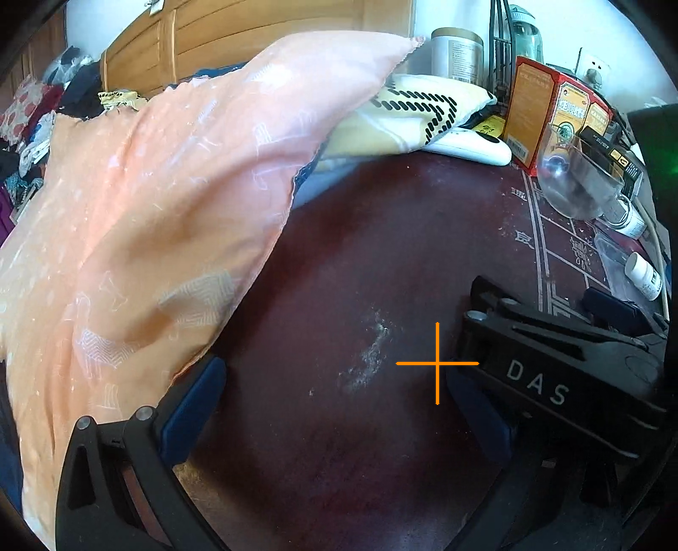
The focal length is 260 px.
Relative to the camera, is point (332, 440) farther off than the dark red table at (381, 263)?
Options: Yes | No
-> No
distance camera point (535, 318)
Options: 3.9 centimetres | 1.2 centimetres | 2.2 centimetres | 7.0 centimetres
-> 7.0 centimetres
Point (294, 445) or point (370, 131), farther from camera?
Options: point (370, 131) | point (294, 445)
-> point (370, 131)
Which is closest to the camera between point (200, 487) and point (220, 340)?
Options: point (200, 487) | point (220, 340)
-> point (200, 487)
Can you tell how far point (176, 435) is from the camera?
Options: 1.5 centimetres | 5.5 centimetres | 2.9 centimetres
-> 5.5 centimetres
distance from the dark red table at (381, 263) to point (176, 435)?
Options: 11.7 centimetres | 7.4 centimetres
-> 11.7 centimetres
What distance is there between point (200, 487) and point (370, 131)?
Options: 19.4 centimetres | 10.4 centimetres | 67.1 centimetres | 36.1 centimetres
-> 19.4 centimetres
